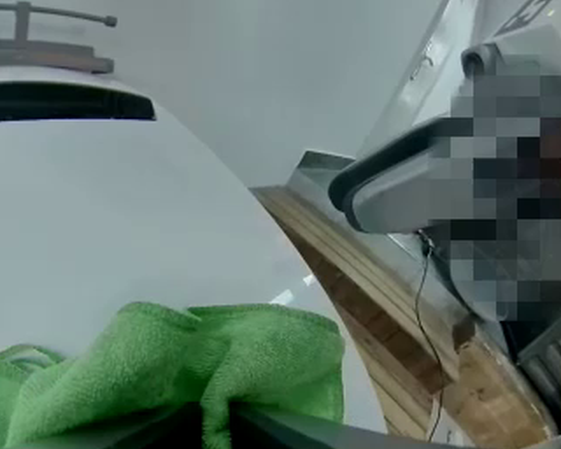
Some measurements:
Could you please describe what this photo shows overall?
A green cloth lies over a smooth white surface with a curved edge, at the bottom of the view. On the right are a grey padded object, a thin dark cable and some brown, wood-like pieces, with part of the area pixelated. A grey fixture and a dark strip appear at the upper left.
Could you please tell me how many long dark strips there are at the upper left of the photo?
One
Which is further off, pixel <288, 300> or the green microfibre cloth at <125, 374>?
Pixel <288, 300>
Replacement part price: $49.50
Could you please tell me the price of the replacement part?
The replacement part costs $49.50.
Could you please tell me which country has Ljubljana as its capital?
Slovenia
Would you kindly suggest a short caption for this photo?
Green cloth on a curved white surface
In terms of distance to the camera, which is greater: pixel <49, 214> or the point at <4, 223>?
Pixel <49, 214>
